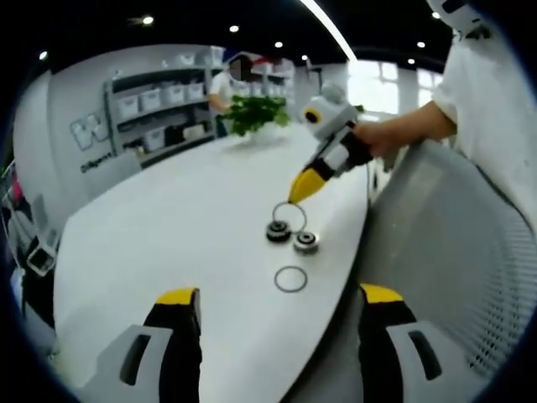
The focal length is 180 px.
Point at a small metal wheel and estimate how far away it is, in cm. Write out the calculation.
Location: (278, 232)
Endpoints: (266, 231), (291, 231)
Apparent span = 291 − 266 = 25 px
Actual span ≈ 4.1 cm
Distance from the camera = focal length × actual span ÷ apparent span = 180 × 4.1 ÷ 25 = 29.5 cm
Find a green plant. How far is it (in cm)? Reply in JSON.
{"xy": [250, 112], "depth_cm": 80.3}
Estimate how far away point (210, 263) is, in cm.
26.3
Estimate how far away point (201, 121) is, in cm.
267.5
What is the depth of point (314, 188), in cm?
21.9
